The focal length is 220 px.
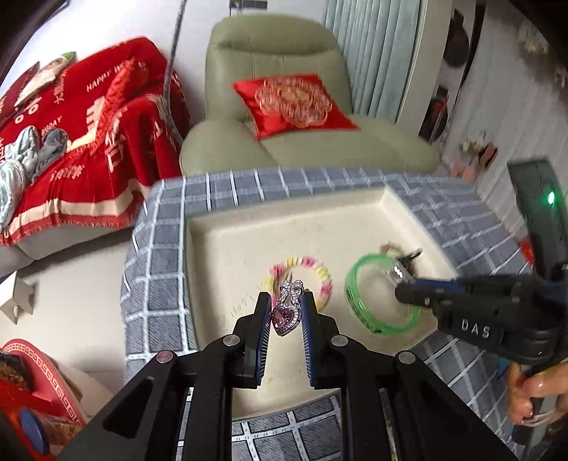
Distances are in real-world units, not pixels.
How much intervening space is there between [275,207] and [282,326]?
6.88 inches

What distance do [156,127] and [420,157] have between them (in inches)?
37.06

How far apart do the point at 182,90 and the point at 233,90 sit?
56.1 cm

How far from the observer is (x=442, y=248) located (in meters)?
0.28

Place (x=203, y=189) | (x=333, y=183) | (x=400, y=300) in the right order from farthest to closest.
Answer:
(x=333, y=183)
(x=203, y=189)
(x=400, y=300)

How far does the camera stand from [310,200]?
0.914 feet

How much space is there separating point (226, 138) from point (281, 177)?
34.4cm

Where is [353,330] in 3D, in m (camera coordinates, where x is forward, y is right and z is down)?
(0.193, 0.065, 0.085)

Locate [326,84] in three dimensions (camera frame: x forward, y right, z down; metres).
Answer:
(0.919, 0.211, -0.834)

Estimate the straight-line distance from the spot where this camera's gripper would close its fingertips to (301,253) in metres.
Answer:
0.12

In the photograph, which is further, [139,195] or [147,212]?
[139,195]

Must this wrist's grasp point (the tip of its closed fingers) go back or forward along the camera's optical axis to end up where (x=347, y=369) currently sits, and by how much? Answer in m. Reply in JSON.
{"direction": "back", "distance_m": 0.070}

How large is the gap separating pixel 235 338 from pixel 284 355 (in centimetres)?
11.6

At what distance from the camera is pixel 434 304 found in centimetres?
11.7

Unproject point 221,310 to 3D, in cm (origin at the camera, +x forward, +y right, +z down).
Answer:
(19.6, -6.2, 6.5)

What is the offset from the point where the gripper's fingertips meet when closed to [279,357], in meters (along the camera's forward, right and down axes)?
(0.042, -0.006, 0.066)

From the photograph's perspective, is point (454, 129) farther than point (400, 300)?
Yes

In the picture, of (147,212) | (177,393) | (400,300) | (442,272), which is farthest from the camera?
(147,212)

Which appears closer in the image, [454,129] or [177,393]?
[177,393]

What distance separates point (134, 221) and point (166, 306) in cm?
64.4

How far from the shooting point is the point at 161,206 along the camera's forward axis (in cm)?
27.6

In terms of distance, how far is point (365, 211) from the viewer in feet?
1.02

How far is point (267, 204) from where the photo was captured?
259mm

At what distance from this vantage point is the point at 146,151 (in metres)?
0.55

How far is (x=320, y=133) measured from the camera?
0.71 meters

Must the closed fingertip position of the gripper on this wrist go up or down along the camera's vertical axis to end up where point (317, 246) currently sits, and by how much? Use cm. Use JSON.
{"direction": "up", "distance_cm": 3.0}

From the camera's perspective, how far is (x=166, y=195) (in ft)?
0.97
